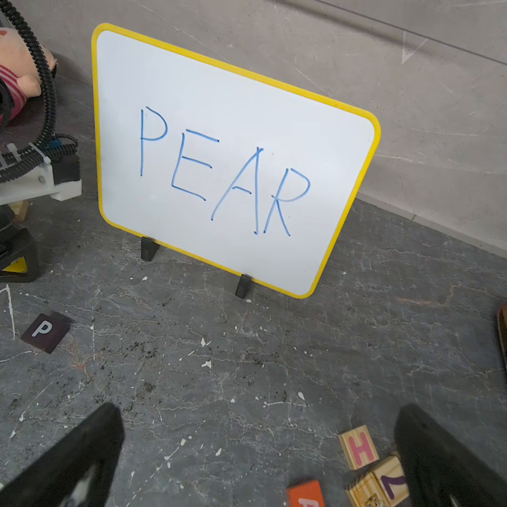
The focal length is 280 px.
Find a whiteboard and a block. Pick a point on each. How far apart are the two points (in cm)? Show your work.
Whiteboard: at (233, 159), depth ≈ 30.6 cm
Block: at (356, 440), depth ≈ 29.4 cm
Offset in the image plane ≈ 30.5 cm
Depth offset = 30.6 - 29.4 = 1.2 cm
Distance = √(offset in the image plane² + depth offset²) = √(30.5² + 1.2²) = 30.5 cm
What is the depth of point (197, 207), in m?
0.342
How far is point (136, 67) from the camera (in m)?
0.287
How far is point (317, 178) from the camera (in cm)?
29.3
